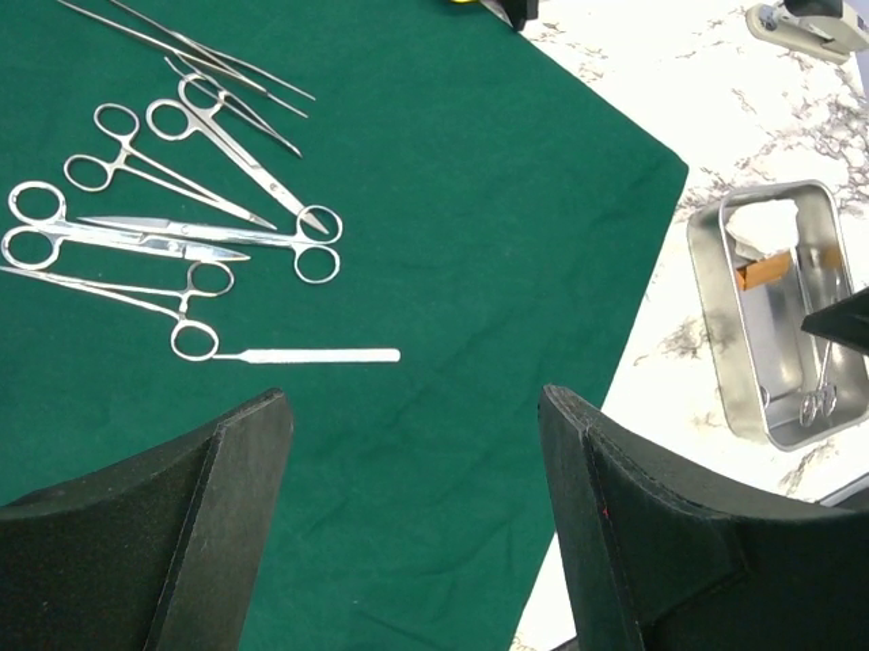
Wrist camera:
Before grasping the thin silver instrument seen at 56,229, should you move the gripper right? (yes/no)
No.
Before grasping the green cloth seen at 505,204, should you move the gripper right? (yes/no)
Yes.
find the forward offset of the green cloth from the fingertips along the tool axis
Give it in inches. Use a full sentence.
The axial distance from the jaws to the green cloth is 10.8 inches.
